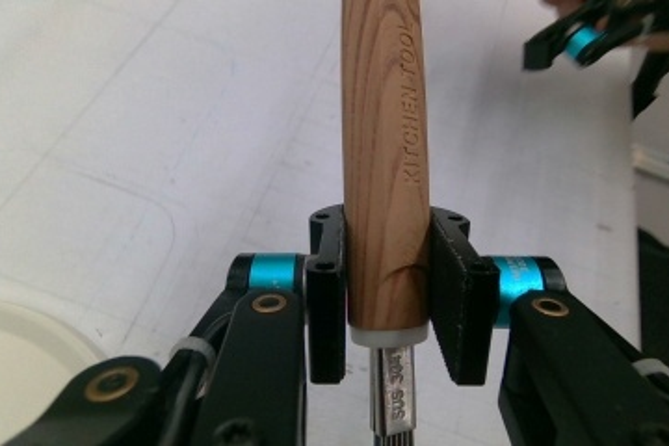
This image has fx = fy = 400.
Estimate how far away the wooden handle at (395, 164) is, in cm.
8.3
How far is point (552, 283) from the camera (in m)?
0.069
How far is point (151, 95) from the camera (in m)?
0.275
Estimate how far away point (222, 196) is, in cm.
24.8
